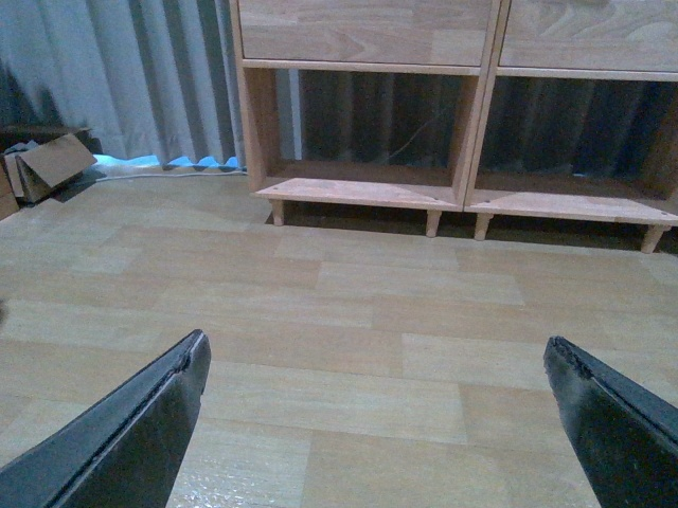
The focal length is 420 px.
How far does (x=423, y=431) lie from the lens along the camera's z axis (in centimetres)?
69.2

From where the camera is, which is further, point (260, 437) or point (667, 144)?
point (667, 144)

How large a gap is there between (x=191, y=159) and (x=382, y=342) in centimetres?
111.3

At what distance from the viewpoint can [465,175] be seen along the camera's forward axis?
1.14 m

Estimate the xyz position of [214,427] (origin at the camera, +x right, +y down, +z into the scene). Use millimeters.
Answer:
(-203, 273, 688)

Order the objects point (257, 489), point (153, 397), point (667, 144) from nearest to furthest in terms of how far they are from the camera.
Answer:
point (153, 397)
point (257, 489)
point (667, 144)

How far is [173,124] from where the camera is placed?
152.4 cm

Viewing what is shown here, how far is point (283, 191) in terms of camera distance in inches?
49.02

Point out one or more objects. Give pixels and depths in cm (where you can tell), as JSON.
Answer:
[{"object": "brown cardboard box", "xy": [42, 163]}, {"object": "pale wood-plank floor", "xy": [350, 287], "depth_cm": 102.4}]

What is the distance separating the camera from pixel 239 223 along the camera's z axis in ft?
4.25

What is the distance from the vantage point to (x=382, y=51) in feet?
3.15

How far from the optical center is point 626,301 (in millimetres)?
1009

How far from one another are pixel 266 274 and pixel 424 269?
406 mm

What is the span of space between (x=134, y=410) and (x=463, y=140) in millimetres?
1158

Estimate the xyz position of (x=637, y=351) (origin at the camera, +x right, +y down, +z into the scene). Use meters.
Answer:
(0.612, 0.188, 0.859)

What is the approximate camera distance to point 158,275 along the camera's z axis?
105.3 cm

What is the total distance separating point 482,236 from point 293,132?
27.64 inches

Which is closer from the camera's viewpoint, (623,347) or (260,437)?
(260,437)
